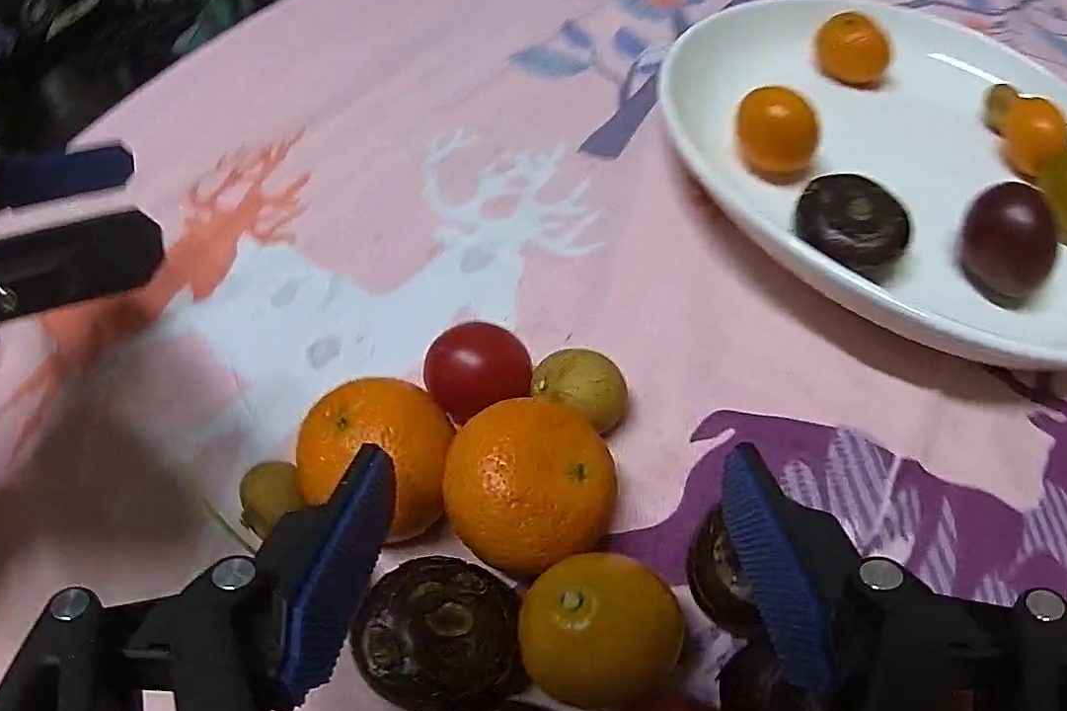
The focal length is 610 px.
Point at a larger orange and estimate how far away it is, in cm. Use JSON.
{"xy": [532, 479], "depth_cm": 13.3}
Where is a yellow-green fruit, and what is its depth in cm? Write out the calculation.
Location: (586, 381)
Opposite edges: (542, 360), (627, 407)
Size in the image = √((627 − 542)² + (407 − 360)²) = 97 px
Physical size ≈ 2.7 cm
Distance from the camera = focal length × physical size ÷ size in the image = 610 × 2.7 ÷ 97 = 17.0 cm
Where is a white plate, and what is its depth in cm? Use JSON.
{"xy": [718, 69], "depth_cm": 27.1}
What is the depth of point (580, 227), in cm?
23.2
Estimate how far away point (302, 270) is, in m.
0.23
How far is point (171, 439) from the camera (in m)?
0.18
